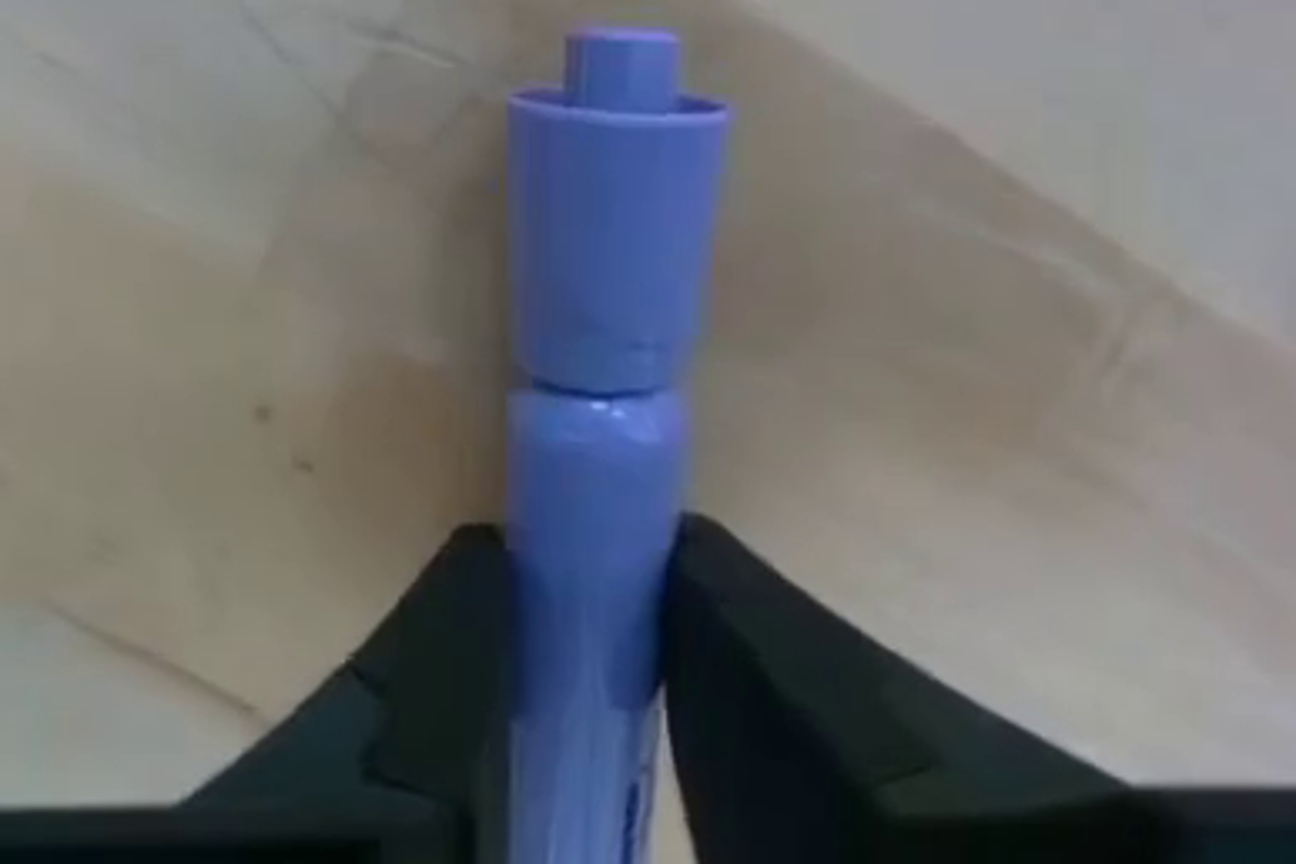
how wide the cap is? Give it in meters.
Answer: 0.017 m
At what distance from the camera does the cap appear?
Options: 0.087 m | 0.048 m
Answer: 0.087 m
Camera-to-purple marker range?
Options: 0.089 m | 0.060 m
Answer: 0.089 m
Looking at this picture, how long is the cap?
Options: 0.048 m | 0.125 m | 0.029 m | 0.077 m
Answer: 0.029 m
